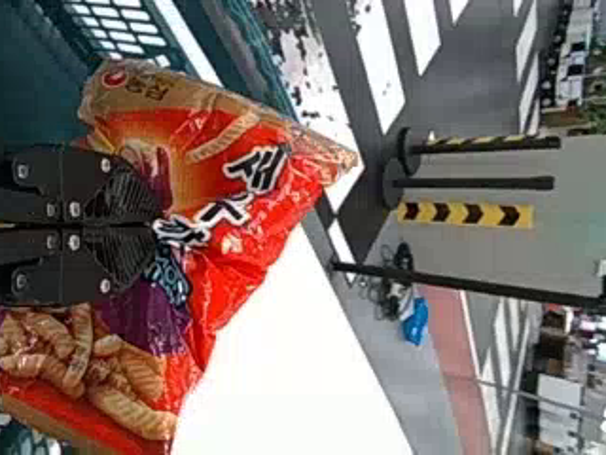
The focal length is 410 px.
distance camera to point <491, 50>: 468 cm.
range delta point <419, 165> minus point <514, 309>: -435 cm.
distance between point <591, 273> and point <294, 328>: 239 cm.
